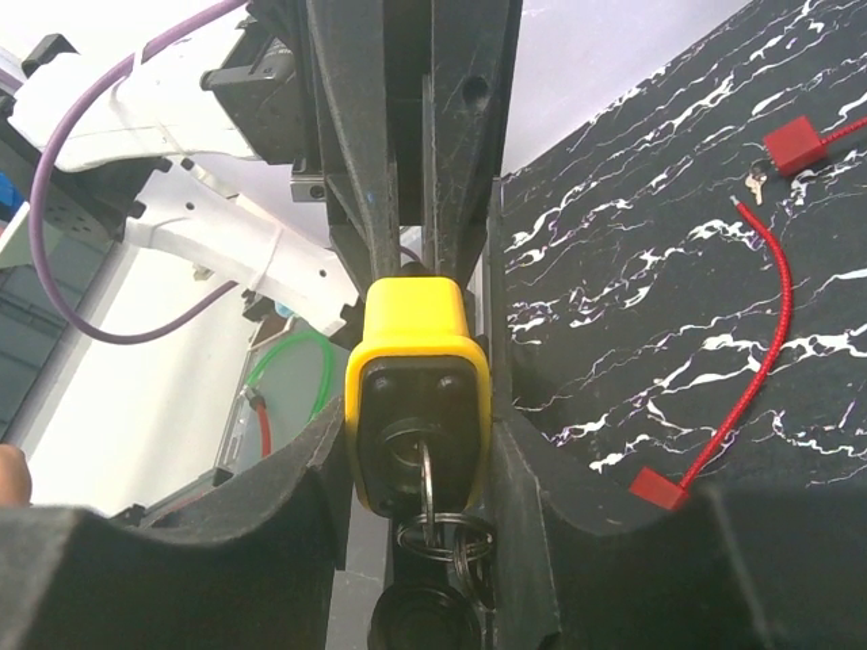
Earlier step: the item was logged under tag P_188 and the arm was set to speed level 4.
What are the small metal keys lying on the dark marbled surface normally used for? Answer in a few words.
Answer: Opening locks
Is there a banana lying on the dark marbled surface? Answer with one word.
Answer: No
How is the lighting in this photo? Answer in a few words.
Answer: Bright, with washed-out white areas
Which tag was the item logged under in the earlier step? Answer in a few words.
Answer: P_188
